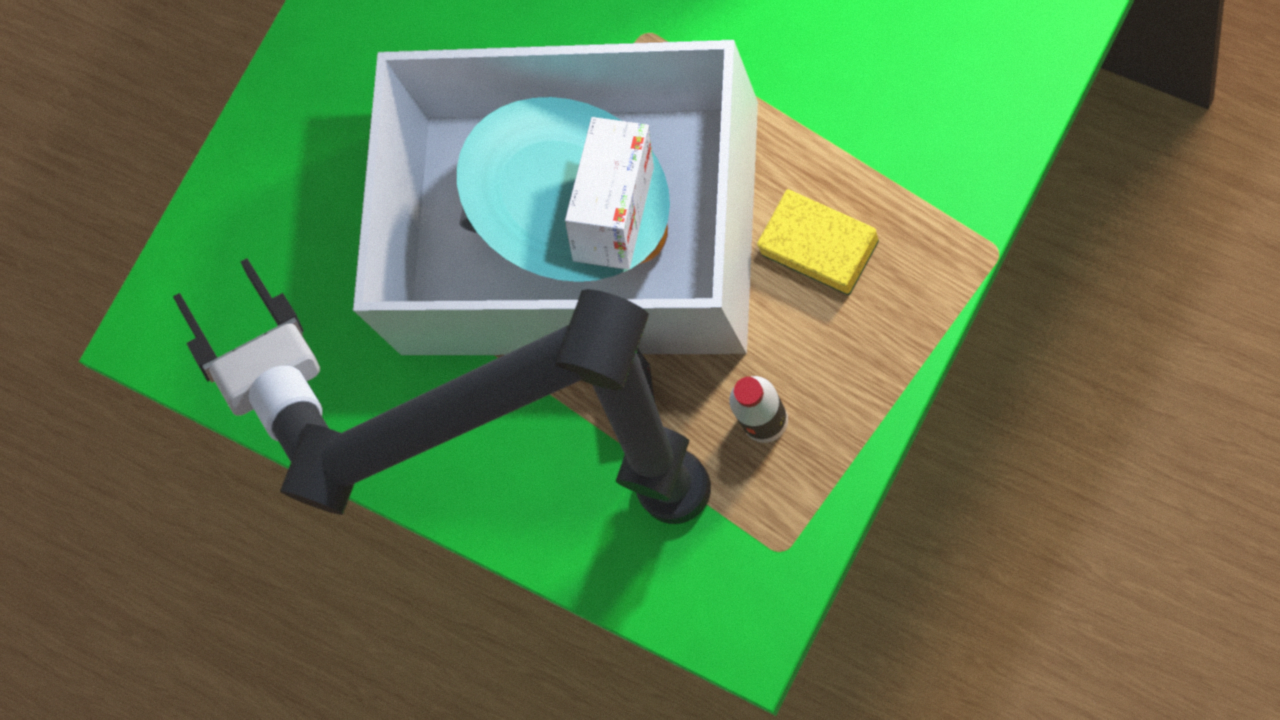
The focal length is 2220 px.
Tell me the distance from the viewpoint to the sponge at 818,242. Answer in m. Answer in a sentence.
The depth of the sponge at 818,242 is 2.44 m.

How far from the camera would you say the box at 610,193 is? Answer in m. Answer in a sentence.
The camera is separated from the box at 610,193 by 2.32 m.

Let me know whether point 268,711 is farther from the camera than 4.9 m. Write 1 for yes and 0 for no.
0

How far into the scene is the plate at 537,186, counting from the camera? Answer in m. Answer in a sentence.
The range from the camera to the plate at 537,186 is 2.43 m.

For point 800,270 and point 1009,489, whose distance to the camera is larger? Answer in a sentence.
Of point 800,270 and point 1009,489, the one sitting further away is point 1009,489.

